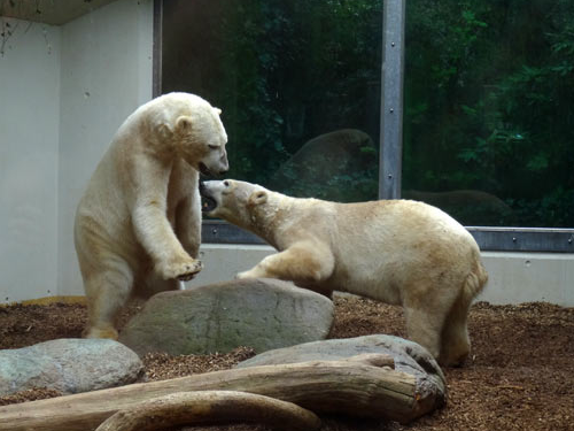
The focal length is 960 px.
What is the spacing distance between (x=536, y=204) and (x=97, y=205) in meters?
3.99

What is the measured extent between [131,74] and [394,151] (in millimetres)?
2440

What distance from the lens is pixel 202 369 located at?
4.63 m

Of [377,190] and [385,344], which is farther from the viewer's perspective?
[377,190]

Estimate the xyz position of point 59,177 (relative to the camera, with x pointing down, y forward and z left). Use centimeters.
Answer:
(-35, 884, 208)

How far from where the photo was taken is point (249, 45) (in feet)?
28.3

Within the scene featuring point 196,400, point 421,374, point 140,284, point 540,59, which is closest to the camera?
point 196,400

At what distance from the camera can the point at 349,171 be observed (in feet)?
27.8

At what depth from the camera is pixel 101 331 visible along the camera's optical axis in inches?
226

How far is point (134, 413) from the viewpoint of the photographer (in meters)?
3.17

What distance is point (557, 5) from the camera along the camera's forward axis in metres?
8.08

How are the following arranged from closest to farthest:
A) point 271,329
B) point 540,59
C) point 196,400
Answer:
point 196,400
point 271,329
point 540,59

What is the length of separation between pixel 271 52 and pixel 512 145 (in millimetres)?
2291

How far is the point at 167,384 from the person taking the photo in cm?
364

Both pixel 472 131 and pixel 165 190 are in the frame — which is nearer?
pixel 165 190

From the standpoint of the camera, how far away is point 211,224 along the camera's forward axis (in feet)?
28.4

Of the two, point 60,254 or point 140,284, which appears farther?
point 60,254

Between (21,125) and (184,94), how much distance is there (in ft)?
10.6

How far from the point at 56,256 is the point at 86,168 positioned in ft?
2.85

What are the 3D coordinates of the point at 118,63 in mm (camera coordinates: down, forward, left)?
(-1354, 8628, 1501)

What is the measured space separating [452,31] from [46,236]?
4.05 metres

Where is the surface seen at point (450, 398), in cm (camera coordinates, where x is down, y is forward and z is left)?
(86, 450, -77)

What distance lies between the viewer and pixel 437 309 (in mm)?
5296
